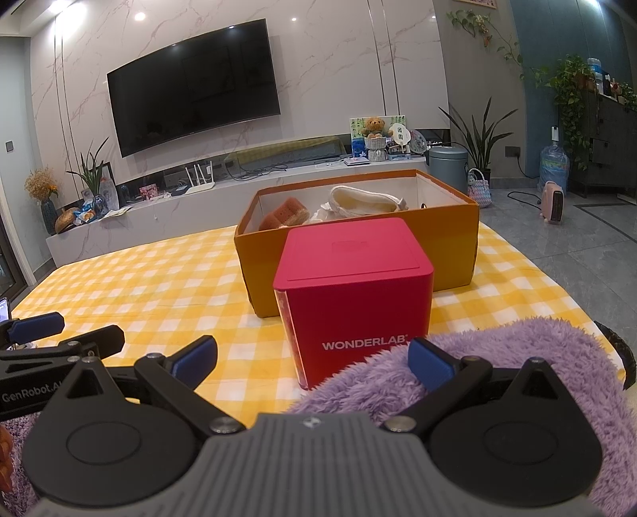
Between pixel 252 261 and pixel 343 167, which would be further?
pixel 343 167

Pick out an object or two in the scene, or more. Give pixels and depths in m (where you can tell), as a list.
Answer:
- fluffy purple plush fabric (517, 343)
- orange cardboard box (450, 246): 0.338 m

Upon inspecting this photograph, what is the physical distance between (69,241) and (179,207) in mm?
1184

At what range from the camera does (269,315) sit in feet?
1.212

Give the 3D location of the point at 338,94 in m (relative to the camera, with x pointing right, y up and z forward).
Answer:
(0.152, 1.144, 1.733)

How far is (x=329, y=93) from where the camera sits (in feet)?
5.670

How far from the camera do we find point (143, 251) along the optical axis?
0.658 metres

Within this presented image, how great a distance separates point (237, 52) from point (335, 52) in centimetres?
63.7

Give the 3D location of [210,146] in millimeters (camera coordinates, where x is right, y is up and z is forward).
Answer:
(-726, 847, 1869)

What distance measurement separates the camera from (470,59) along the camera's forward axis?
1.553 meters

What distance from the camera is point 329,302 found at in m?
0.213

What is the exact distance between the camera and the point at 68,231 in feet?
5.993

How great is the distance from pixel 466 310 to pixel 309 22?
203.1 cm

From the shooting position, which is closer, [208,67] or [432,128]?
[208,67]

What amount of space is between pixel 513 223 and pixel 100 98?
9.879 ft

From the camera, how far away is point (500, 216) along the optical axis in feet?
5.083

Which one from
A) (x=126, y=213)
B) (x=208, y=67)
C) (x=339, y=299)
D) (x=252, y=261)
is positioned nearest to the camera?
(x=339, y=299)

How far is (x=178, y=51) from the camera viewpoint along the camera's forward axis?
142.9 centimetres
